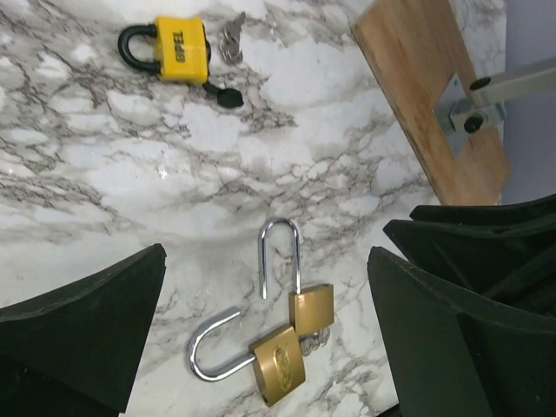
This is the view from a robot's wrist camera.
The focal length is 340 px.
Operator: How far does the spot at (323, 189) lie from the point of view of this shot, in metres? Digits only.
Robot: 0.391
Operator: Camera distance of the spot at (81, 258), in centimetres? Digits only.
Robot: 24.6
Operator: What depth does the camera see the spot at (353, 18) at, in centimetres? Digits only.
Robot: 41.4
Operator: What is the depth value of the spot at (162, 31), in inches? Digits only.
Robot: 9.9
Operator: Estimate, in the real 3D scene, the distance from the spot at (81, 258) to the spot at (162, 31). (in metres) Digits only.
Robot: 0.178
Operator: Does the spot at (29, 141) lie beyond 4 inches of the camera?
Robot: Yes
